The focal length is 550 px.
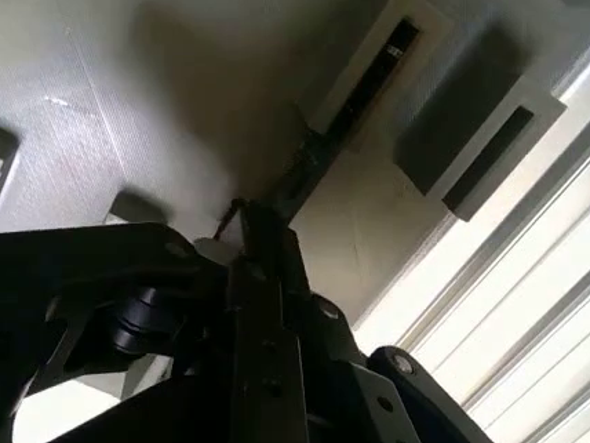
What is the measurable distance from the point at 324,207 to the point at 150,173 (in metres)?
0.05

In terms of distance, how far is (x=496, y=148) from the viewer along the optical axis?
5.62 inches

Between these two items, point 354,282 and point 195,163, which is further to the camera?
point 354,282

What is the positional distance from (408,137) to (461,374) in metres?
0.10

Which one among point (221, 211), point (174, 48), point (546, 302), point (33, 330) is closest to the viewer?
point (33, 330)

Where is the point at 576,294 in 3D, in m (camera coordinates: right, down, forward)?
(0.099, 0.026, 0.201)

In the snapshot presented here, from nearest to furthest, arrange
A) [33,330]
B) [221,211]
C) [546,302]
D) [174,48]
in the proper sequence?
1. [33,330]
2. [174,48]
3. [221,211]
4. [546,302]

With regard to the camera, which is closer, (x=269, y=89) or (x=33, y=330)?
(x=33, y=330)

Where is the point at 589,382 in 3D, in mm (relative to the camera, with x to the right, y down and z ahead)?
(116, 64, 222)

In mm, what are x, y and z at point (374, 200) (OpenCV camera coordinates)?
(23, -6, 166)

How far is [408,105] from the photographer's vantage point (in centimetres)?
15.5

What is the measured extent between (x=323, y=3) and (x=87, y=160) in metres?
0.07

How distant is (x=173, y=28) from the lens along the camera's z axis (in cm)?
13.8

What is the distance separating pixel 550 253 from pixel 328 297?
0.08 metres

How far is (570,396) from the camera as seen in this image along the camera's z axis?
0.22 meters

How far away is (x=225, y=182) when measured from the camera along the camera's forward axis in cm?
15.8

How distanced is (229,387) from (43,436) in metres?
0.16

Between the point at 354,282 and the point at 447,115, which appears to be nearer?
the point at 447,115

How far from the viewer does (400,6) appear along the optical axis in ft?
0.40

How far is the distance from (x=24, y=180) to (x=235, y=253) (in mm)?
69

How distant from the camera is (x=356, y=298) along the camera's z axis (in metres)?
0.18

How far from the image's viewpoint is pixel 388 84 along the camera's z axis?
0.13 m

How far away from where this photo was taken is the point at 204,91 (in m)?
0.15
